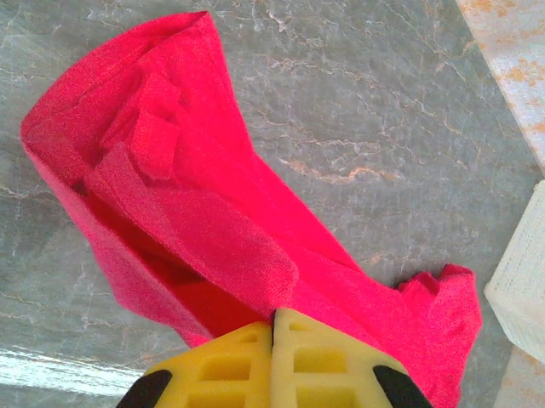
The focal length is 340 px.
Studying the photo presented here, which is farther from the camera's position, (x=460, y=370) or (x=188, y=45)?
(x=460, y=370)

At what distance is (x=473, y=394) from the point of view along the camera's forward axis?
0.624 metres

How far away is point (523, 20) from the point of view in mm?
418

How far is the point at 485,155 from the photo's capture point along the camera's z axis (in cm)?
52.4

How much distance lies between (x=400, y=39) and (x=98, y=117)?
333 mm

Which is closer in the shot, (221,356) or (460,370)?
(221,356)

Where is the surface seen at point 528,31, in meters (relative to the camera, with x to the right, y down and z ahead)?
(0.335, -0.223, 0.428)

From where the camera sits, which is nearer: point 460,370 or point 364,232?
point 364,232

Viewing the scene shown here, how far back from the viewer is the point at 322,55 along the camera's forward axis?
318 mm

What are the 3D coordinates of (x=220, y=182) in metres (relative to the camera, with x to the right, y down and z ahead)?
(-0.037, -0.017, 0.255)

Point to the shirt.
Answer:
(196, 195)

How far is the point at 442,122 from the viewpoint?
1.455 ft

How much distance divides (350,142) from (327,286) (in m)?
0.151

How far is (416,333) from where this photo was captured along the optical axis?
417 mm

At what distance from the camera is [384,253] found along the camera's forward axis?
1.352 feet

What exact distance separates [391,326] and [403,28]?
342 mm

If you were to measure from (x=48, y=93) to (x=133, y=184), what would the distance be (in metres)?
0.071

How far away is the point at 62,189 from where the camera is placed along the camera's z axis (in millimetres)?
201
